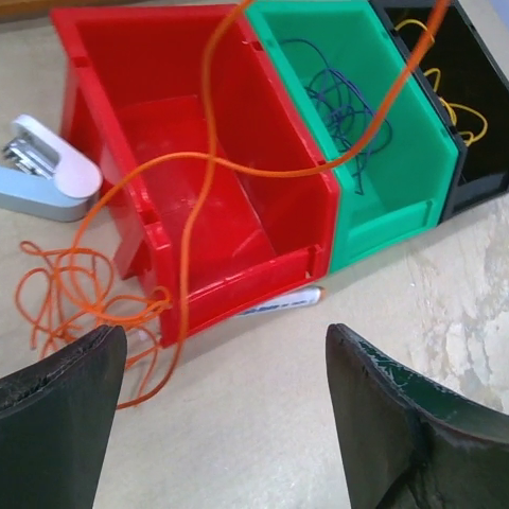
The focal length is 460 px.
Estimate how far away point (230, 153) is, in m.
0.34
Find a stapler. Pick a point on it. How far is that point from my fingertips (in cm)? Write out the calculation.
Where the fingertips would meet: at (223, 336), depth ~ 14.8 cm
Stapler: at (48, 188), depth ~ 25.5 cm
Forward = object depth - fingertip depth = 25.5 - 14.8 = 10.7 cm
Right of the fingertips ~ -10.4 cm
Down from the fingertips ~ -6.5 cm
Distance = sqrt(forward**2 + right**2 + down**2) = sqrt(10.7**2 + (-10.4)**2 + (-6.5)**2) = 16.3 cm
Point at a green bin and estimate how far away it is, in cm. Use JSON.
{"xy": [357, 45], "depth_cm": 35.7}
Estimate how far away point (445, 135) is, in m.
0.33
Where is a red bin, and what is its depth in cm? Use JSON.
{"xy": [133, 108], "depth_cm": 32.2}
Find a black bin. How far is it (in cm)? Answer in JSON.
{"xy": [473, 85], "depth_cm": 41.6}
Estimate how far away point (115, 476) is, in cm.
23.9
